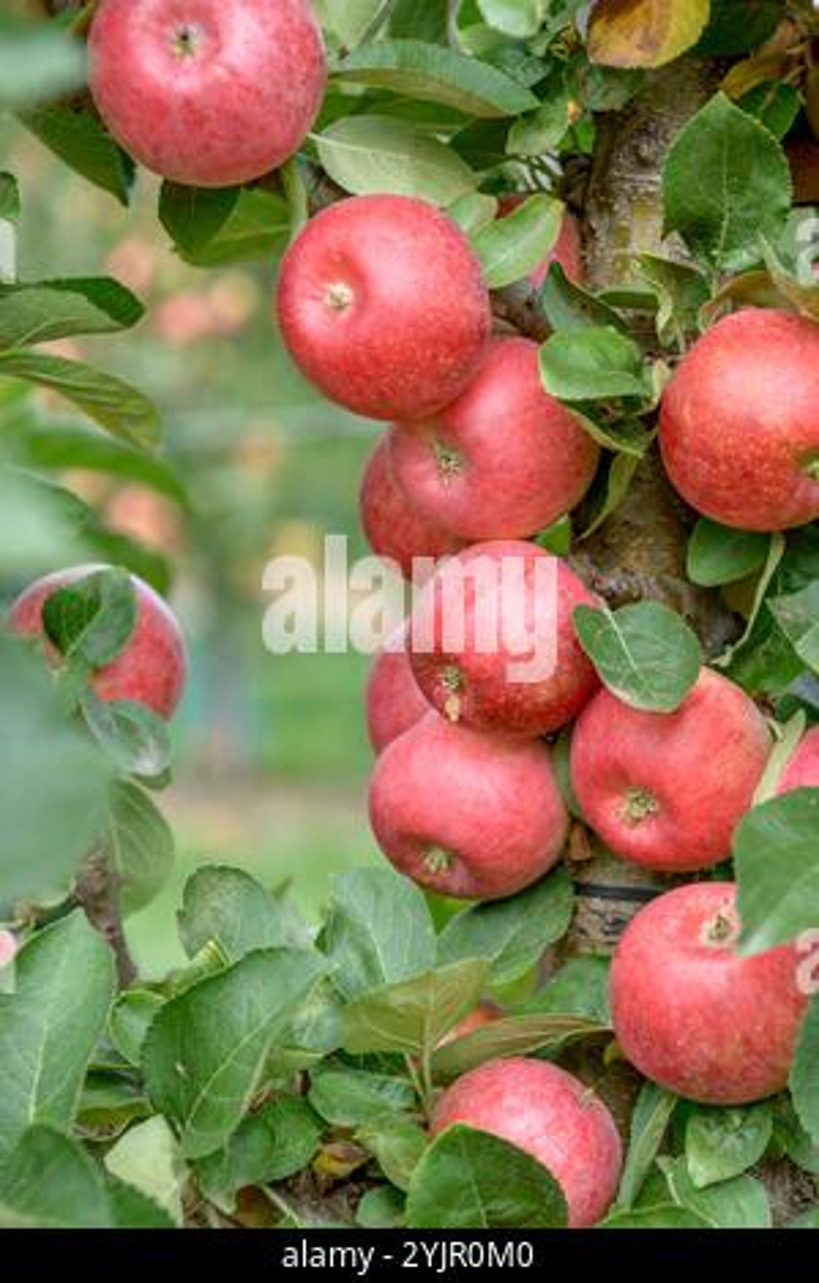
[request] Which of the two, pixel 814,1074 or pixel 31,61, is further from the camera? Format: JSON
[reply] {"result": "pixel 814,1074"}
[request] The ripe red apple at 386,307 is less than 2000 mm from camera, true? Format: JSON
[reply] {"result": true}
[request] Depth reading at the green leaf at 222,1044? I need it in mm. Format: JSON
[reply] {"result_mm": 972}
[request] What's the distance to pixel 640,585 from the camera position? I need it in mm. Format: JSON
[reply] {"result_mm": 1093}
